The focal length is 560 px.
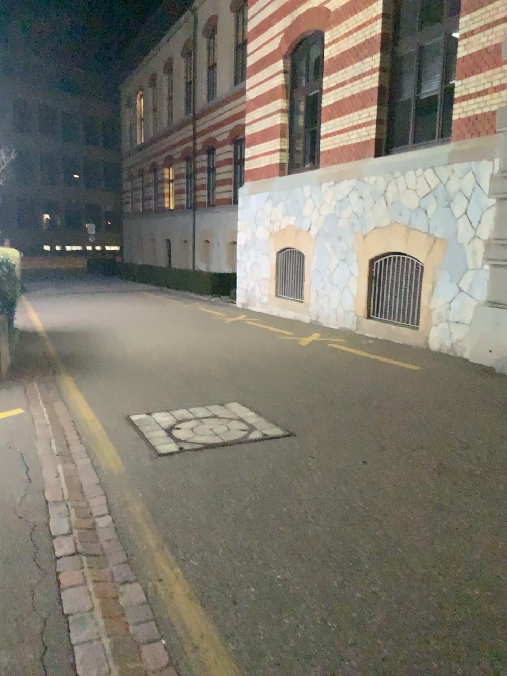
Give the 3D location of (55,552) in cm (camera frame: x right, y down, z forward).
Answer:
(-94, 106, 269)

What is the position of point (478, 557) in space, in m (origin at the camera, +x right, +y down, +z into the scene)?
(1.08, 1.08, 2.69)

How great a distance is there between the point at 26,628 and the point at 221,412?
2933 millimetres

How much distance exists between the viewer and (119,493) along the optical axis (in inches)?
133

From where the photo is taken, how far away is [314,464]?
384 centimetres

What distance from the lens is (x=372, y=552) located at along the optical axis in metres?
2.74

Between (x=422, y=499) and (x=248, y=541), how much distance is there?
44.0 inches

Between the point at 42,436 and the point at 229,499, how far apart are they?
5.91 ft

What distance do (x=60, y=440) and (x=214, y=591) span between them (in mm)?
2229

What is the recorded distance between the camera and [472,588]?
244 cm

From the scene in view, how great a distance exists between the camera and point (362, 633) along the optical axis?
216 cm

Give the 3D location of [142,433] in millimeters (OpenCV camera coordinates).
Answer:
(-872, 814, 4469)

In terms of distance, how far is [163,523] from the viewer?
3.04 m

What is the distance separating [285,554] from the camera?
273 centimetres

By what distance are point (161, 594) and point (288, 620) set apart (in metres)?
0.56

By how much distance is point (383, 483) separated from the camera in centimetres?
353

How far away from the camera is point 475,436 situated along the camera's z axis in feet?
14.2
